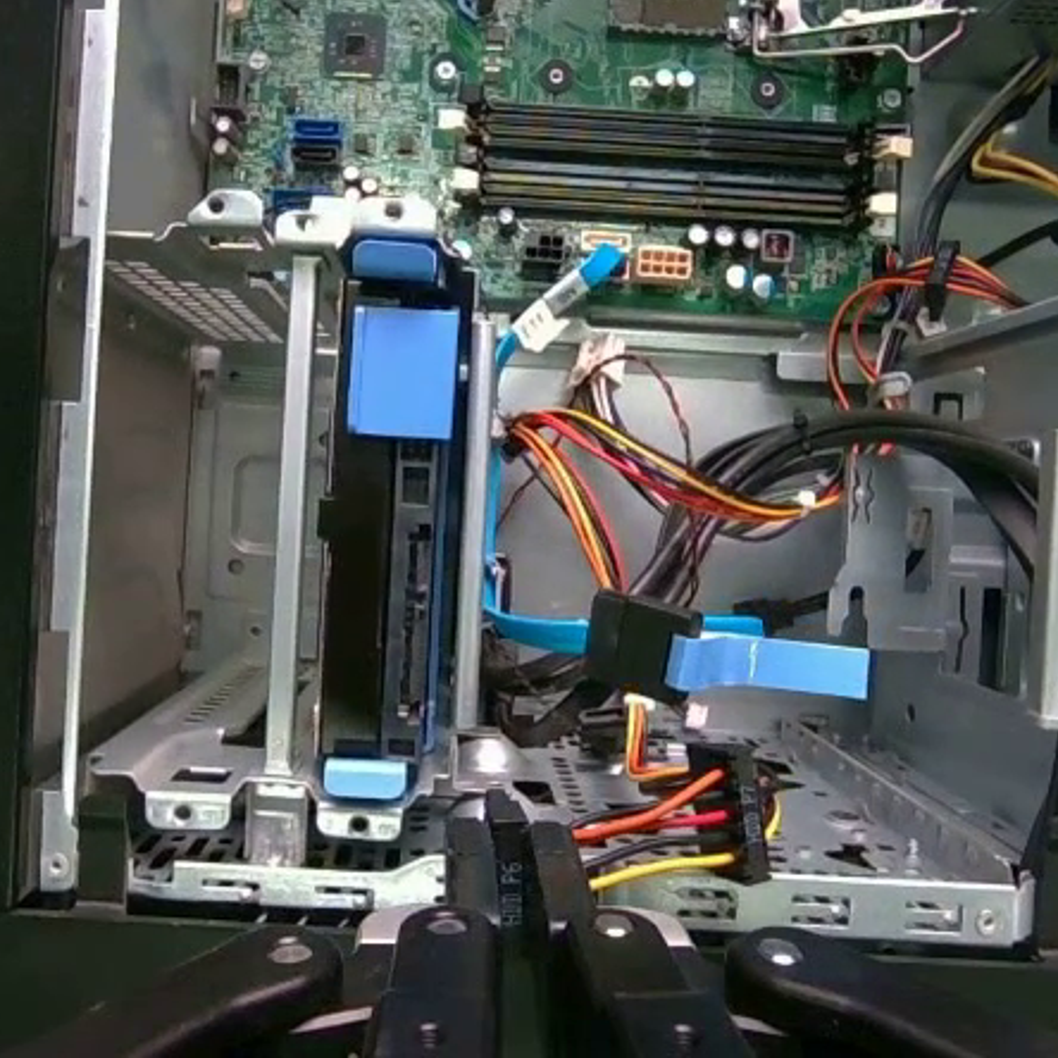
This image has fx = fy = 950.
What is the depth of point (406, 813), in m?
0.197
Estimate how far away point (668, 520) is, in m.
0.299
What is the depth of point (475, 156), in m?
0.316
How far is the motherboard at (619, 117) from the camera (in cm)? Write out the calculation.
Actual size: about 24.6 cm
Edge pixels: (210, 117), (904, 117)
Size in the image = 904 - 210 = 694 px
Depth = focal length * actual size / size in the image = 950 * 24.6 / 694 = 33.7 cm
